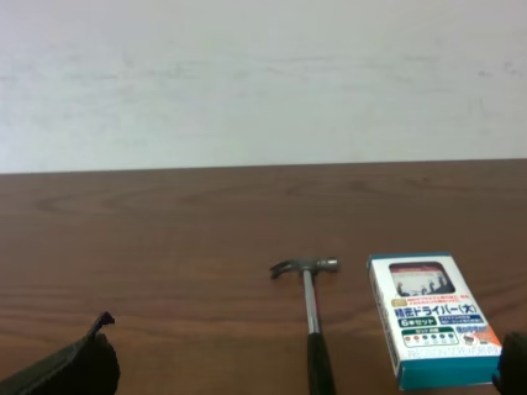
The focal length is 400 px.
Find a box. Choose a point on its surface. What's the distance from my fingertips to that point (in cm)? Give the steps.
Where the fingertips would meet: at (302, 367), depth: about 9.5 cm
Box: at (443, 343), depth: about 28.4 cm
Forward = object depth - fingertip depth = 28.4 - 9.5 = 18.9 cm
Right of the fingertips: about 10.0 cm
Down from the fingertips: about 5.3 cm
Distance = sqrt(forward^2 + right^2 + down^2) = sqrt(18.9^2 + 10.0^2 + 5.3^2) = 22.0 cm
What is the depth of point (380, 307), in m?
0.34
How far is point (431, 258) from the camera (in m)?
0.37
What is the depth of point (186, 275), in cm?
39.3
